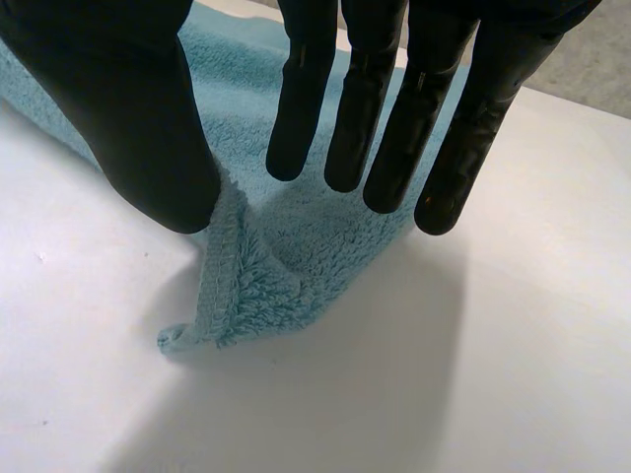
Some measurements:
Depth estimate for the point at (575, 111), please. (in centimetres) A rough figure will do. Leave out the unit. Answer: 54
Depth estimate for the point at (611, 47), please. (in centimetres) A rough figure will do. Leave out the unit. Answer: 55
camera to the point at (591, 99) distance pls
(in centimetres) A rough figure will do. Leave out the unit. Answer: 59
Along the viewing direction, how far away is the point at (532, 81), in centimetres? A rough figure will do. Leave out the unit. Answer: 60
